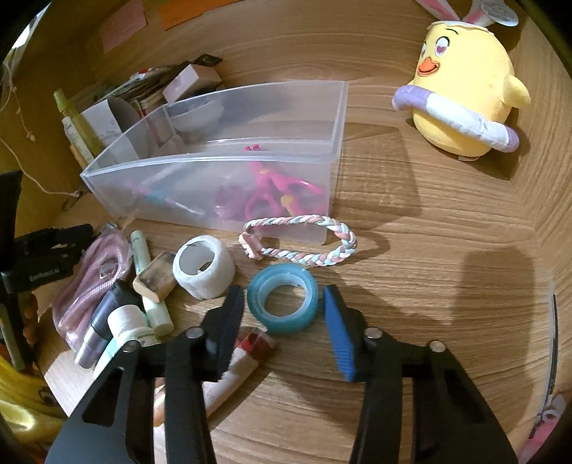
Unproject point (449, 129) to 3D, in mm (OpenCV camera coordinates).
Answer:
(160, -103, 147)

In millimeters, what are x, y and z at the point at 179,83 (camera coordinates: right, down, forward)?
(-155, -233, 248)

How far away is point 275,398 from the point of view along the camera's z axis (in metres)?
0.095

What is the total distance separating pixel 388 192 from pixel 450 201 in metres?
0.064

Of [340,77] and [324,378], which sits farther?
[340,77]

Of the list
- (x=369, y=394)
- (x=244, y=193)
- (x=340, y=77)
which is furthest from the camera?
(x=340, y=77)

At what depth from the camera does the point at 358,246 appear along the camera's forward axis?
0.146 m

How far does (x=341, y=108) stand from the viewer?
0.414ft

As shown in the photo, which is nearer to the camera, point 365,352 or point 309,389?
point 365,352

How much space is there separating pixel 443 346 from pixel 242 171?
0.410 feet

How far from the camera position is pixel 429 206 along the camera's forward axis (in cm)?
15.6

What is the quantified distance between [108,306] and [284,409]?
13.5 centimetres

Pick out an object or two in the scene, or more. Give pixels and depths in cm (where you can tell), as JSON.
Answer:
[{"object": "clear plastic bin", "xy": [229, 157]}, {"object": "white roll", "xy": [204, 266]}, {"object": "wooden desk", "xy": [411, 257], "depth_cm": 13.3}, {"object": "braided bracelet", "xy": [300, 239]}]

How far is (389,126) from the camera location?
0.250 metres

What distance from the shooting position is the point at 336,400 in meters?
0.089

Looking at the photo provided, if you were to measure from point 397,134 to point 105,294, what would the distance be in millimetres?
349

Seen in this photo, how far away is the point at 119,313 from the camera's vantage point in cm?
10.0

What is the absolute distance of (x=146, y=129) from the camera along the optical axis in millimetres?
230
